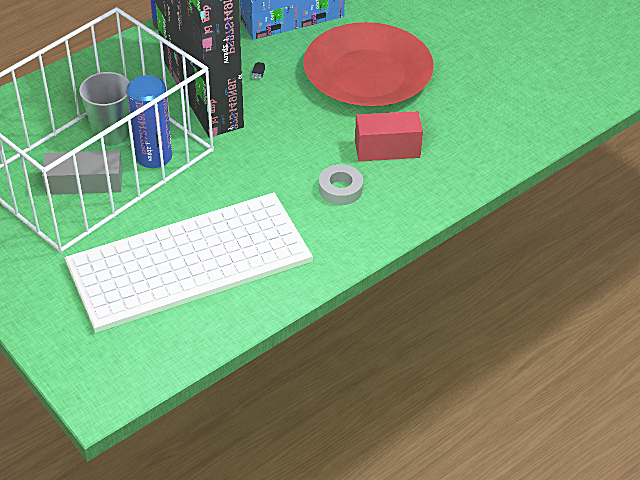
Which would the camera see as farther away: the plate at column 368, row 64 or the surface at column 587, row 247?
surface at column 587, row 247
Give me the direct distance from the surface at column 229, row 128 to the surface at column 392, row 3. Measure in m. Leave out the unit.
0.40
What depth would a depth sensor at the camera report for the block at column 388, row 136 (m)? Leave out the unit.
1.75
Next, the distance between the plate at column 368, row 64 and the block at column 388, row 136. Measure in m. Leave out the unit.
0.22
